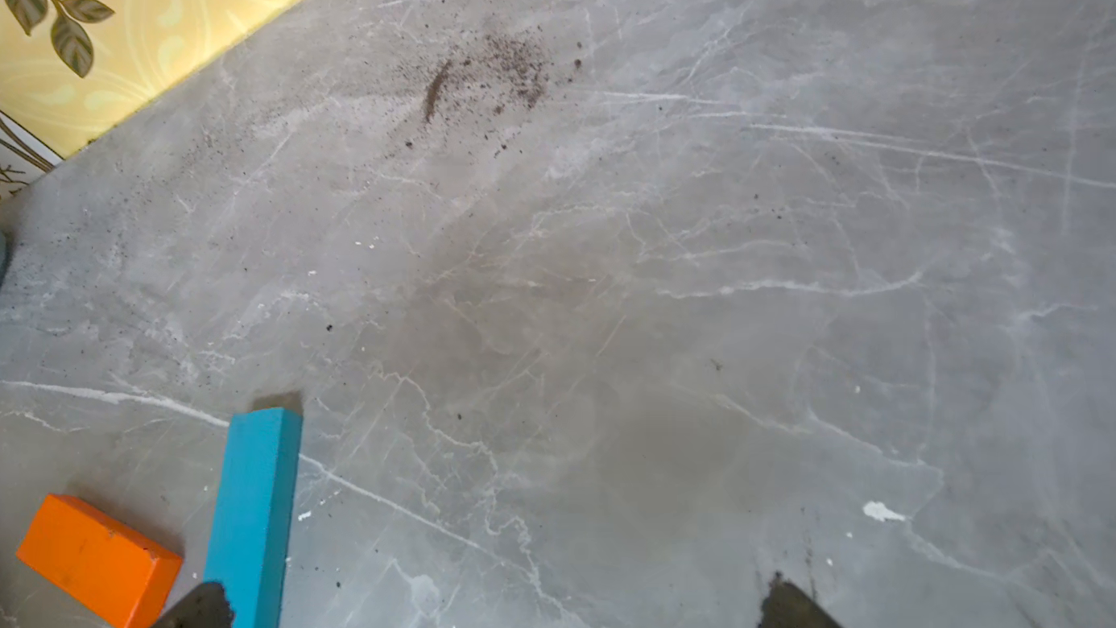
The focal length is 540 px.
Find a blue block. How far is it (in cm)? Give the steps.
Location: (253, 528)
Edges: (211, 529), (289, 538)
Size in pixels = sqrt((289 - 211)**2 + (538 - 529)**2) = 79 px
Real size ~ 3.3 cm
Depth = focal length * real size / size in pixels = 540 * 3.3 / 79 = 22.6 cm
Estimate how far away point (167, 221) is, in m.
0.356
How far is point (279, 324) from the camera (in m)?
0.284
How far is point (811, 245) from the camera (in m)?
0.204
